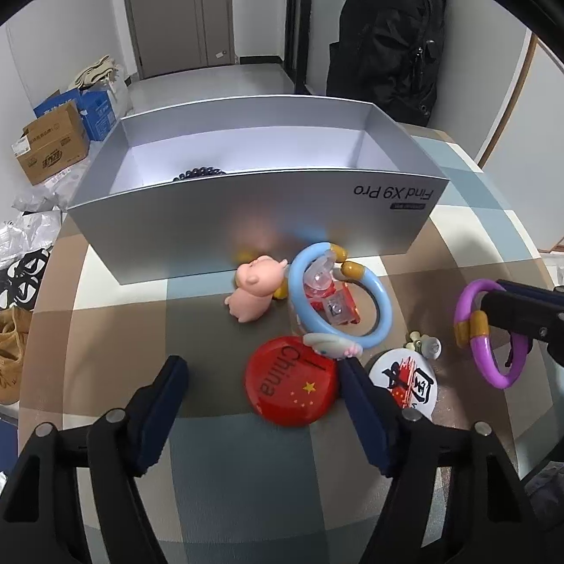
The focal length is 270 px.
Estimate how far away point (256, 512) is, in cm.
8.7
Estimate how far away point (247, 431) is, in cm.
10.7
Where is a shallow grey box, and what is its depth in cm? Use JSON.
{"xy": [268, 204], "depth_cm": 10.9}
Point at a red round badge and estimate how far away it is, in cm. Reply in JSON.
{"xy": [290, 382], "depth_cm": 11.1}
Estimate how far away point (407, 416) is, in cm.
7.0
